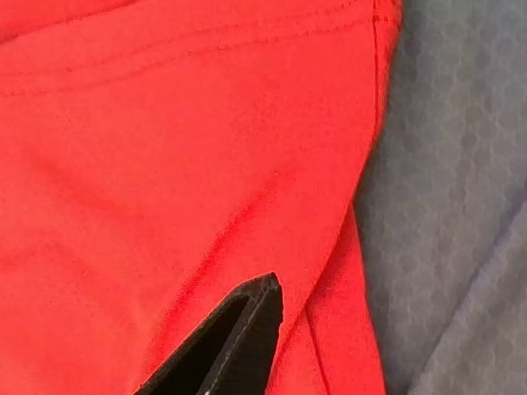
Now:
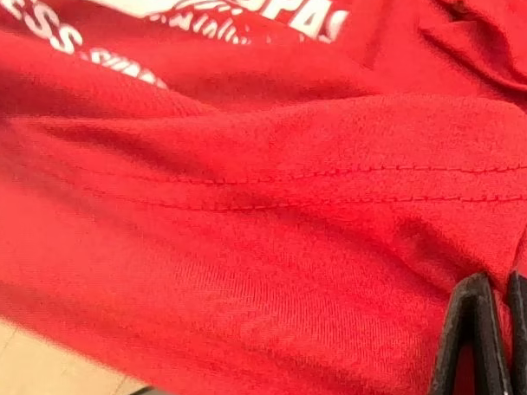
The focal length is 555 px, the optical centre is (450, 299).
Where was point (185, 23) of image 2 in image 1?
out of view
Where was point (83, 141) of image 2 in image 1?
out of view
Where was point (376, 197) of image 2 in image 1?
out of view
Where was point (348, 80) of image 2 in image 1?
out of view
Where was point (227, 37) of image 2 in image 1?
out of view
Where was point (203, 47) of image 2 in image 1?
out of view
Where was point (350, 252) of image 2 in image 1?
out of view
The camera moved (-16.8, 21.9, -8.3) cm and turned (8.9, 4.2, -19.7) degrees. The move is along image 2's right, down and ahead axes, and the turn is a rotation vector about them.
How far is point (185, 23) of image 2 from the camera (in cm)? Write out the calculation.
Match in image 1: out of view, so can't triangulate
Depth by eye ≈ 22.3 cm
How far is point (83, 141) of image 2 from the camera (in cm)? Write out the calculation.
Match in image 1: out of view, so can't triangulate
Depth by eye ≈ 17.6 cm
